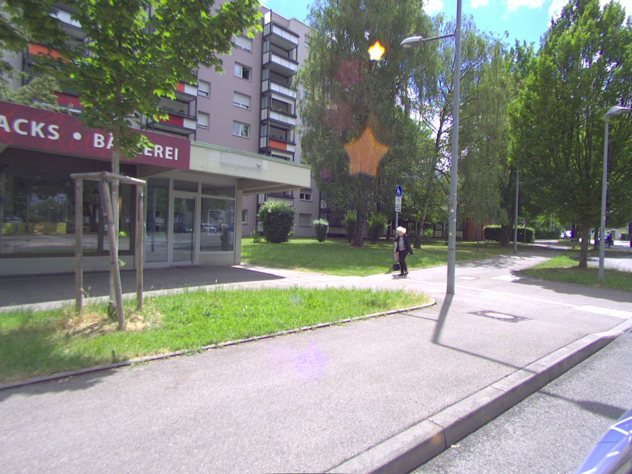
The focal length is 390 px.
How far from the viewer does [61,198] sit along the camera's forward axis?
56.7ft

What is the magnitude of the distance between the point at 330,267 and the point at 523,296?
634cm

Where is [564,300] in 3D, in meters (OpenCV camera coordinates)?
(5.46, 1.33, 8.74)

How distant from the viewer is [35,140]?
750cm

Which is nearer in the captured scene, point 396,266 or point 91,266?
point 91,266

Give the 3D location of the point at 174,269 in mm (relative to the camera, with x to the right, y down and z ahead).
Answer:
(-4295, 938, 11819)

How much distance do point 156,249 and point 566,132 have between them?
1649cm

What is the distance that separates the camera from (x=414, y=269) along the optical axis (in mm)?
14059

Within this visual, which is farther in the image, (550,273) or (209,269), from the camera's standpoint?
(550,273)

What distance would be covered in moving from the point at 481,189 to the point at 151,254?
1801 cm

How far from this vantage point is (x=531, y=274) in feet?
44.4

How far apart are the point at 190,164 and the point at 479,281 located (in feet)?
28.1

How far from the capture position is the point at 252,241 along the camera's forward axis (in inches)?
1008

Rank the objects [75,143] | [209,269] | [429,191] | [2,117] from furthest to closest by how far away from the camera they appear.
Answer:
[429,191] > [209,269] > [75,143] > [2,117]

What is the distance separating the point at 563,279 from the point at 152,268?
12.7 metres

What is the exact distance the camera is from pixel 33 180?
50.5ft

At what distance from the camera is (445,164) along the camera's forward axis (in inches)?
933

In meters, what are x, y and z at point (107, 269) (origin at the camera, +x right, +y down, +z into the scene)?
(-5.92, 0.90, 11.01)

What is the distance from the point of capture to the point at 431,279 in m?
11.4

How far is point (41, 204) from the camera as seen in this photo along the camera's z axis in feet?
54.9

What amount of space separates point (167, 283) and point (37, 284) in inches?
106

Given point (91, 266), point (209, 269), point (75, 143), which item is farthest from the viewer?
point (209, 269)

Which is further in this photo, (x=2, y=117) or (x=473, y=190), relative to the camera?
(x=473, y=190)
